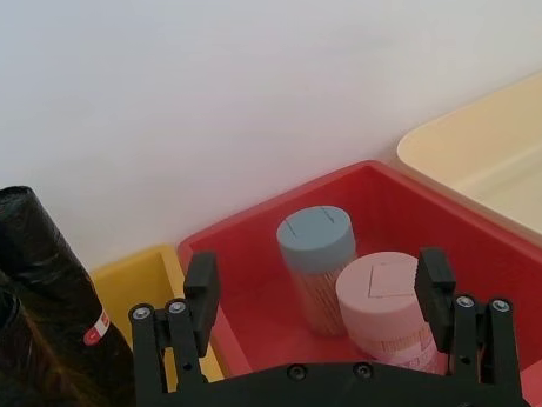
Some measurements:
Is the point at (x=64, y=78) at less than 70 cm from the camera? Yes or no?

Yes.

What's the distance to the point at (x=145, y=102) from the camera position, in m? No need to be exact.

0.33 m.

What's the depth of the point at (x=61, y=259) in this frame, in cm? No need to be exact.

27 cm.

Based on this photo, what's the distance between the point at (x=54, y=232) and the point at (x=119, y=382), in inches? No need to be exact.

4 in.

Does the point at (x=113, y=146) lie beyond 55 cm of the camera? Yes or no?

No.

